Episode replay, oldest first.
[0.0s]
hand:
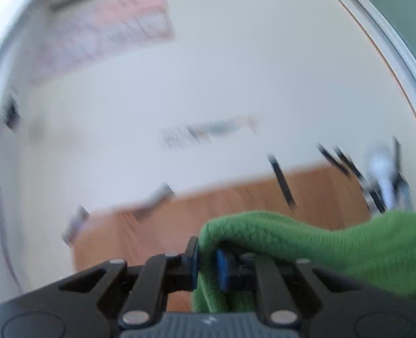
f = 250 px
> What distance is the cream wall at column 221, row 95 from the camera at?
76.0 cm.
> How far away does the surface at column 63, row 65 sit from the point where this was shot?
88.6 cm.
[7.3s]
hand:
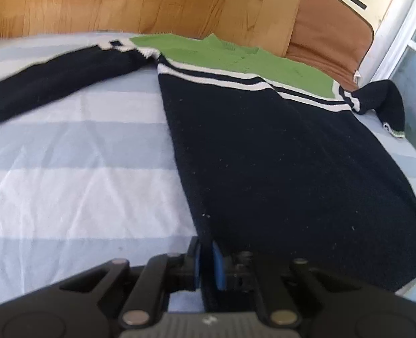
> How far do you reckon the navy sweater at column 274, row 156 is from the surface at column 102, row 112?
17.8 cm.
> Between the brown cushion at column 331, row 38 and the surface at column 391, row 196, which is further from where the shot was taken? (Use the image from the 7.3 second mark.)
The brown cushion at column 331, row 38.
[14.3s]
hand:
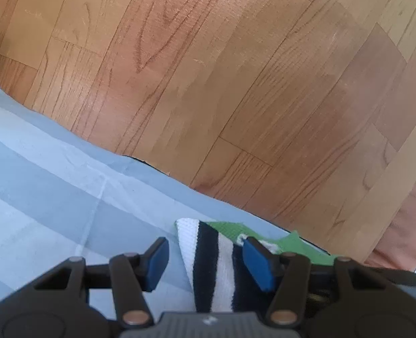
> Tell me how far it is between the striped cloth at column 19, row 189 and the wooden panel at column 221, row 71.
24.3 cm.
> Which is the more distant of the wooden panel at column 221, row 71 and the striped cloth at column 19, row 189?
The wooden panel.
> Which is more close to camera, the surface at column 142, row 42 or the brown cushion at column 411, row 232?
The surface at column 142, row 42.
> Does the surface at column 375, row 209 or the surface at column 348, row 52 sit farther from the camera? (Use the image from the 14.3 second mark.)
The surface at column 375, row 209.
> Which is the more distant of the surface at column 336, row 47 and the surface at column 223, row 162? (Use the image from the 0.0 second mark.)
The surface at column 336, row 47.
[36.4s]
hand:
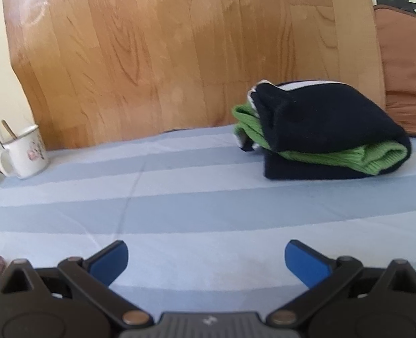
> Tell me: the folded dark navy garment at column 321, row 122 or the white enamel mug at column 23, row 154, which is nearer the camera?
The folded dark navy garment.
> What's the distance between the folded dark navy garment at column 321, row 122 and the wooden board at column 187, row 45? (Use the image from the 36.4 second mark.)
29.1 cm.
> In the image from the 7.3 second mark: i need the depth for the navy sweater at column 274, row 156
24.9 cm.
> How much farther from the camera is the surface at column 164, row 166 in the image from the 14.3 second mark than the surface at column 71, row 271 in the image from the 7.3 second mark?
19.3 cm.
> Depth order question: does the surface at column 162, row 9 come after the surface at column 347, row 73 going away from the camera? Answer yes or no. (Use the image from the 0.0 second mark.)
Yes.
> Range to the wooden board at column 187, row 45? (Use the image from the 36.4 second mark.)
41.4 cm.
